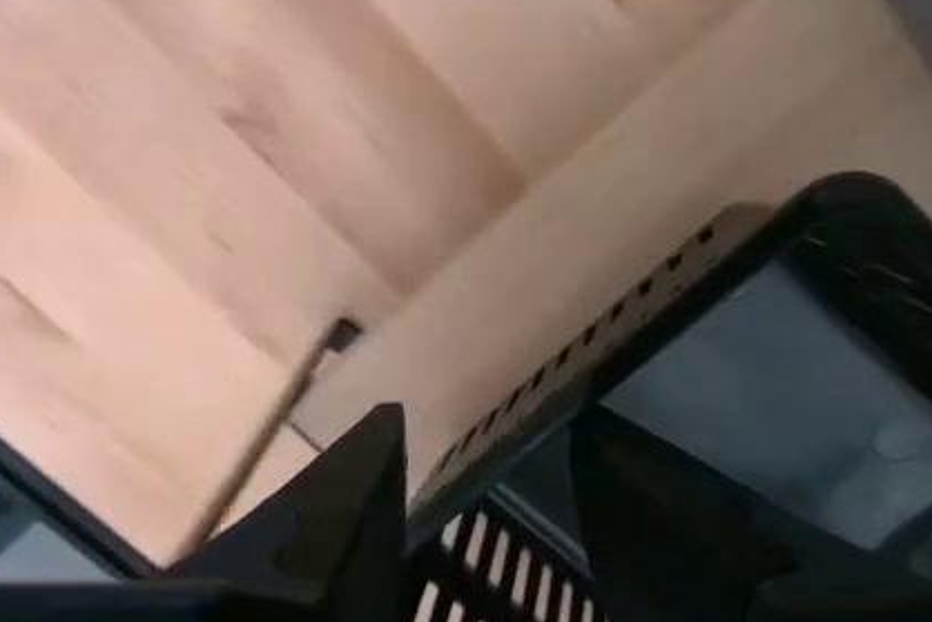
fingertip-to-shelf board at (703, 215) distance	65 millimetres
